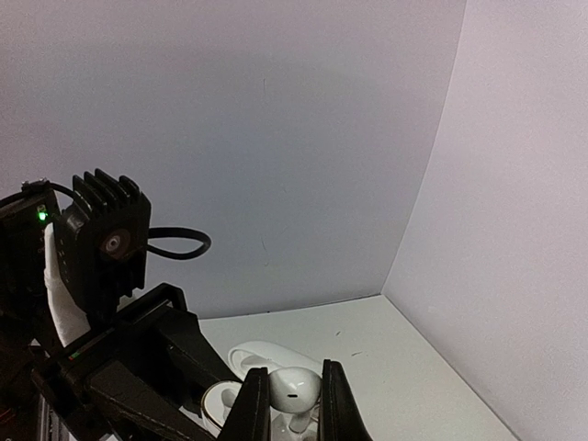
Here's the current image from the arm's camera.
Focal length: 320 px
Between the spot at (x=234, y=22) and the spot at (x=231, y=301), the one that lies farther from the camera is the spot at (x=231, y=301).
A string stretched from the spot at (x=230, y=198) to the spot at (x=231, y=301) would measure 22 centimeters.
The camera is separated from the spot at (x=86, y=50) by 32 centimeters.
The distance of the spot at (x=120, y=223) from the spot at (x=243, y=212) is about 43 centimeters.
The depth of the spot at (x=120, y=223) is 10 centimeters.
